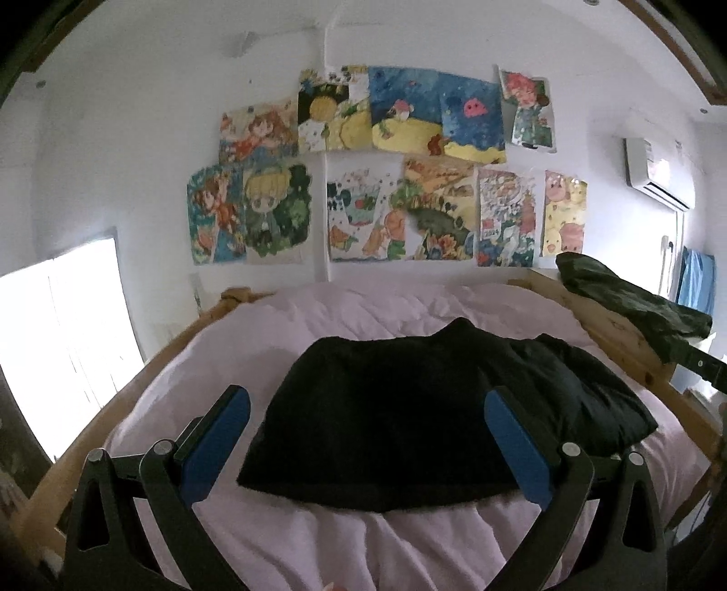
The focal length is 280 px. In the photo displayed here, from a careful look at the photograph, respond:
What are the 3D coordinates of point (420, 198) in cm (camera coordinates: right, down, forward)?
(19.2, -37.0, 90.7)

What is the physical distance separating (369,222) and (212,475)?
93.2cm

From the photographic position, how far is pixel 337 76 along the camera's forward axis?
724mm

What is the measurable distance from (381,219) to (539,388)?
2.598 ft

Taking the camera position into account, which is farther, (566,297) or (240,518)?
(566,297)

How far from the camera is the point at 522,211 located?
920 millimetres

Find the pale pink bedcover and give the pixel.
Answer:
[364,304]

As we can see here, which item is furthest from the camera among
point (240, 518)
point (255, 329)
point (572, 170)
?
point (572, 170)

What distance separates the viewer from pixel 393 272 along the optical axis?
100.5 cm

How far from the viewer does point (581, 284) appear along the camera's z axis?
65.1 centimetres

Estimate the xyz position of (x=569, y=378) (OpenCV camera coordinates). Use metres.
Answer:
(0.261, 0.094, 0.276)

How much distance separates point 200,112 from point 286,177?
49.0cm

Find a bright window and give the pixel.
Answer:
(64, 337)

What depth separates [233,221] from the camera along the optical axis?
0.904m

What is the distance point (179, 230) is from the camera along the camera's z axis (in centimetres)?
90.3

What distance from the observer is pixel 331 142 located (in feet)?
2.638

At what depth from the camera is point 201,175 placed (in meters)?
0.831

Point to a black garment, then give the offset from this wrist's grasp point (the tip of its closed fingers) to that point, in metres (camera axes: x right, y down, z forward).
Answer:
[400,409], offset (0.036, 0.071, 0.136)

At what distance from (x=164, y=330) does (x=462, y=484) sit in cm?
134.6

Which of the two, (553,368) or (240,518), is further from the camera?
(553,368)
